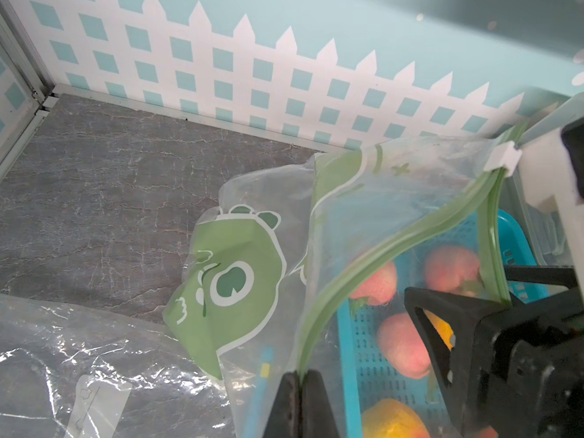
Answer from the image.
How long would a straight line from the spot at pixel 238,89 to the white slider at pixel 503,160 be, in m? 0.43 metres
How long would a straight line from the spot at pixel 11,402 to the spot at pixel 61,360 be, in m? 0.05 metres
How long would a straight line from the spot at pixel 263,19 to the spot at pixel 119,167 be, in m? 0.28 metres
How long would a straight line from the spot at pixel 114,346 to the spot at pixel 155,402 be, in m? 0.07 metres
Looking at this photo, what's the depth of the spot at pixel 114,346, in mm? 329 millimetres
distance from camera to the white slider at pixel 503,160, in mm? 132 millimetres
